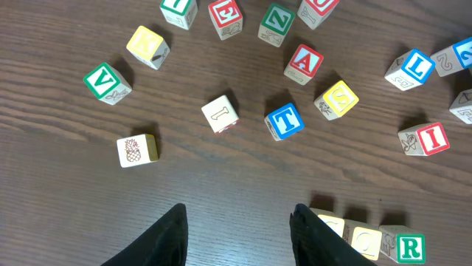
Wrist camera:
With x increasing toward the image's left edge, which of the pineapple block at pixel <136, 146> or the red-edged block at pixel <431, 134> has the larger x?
the pineapple block
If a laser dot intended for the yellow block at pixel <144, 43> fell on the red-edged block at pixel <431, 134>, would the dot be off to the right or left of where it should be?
right
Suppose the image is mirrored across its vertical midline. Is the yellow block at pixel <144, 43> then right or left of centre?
right
